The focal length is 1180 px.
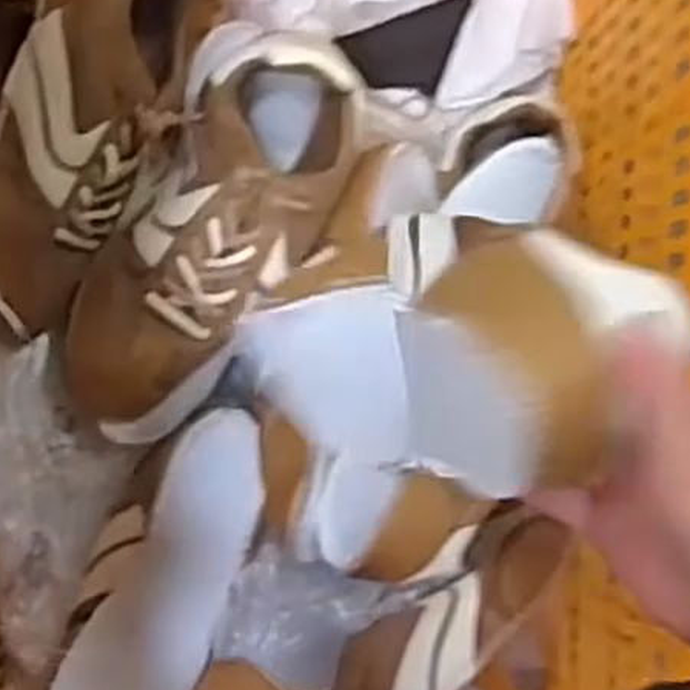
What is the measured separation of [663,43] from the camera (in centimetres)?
65.3

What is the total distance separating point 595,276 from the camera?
1.323 feet

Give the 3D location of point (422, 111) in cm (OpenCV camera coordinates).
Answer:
(5.3, -15.9, 85.7)

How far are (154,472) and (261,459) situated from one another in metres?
0.074

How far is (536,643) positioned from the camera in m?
0.774

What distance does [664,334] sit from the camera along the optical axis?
0.393m

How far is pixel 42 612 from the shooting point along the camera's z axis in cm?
74.1

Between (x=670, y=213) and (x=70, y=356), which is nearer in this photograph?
(x=670, y=213)

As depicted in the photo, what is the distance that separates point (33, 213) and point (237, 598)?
262 mm

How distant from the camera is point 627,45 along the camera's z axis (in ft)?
2.310

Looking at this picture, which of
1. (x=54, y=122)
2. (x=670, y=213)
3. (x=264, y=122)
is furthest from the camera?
(x=264, y=122)

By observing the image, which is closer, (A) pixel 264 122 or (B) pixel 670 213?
(B) pixel 670 213

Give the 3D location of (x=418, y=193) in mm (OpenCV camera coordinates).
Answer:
(45, -91, 756)

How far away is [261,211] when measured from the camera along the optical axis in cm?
69.1

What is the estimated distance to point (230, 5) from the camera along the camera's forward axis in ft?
2.857

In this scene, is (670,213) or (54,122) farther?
(54,122)

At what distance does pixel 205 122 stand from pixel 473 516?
282mm

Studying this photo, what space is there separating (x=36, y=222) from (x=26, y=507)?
0.178 metres

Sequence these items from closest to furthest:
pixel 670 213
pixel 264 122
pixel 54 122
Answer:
pixel 670 213
pixel 54 122
pixel 264 122

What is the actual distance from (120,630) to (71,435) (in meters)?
0.131

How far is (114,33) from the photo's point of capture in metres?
0.689

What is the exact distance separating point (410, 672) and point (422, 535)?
7.9 centimetres

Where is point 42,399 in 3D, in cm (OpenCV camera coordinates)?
(-19.5, 3.6, 75.6)
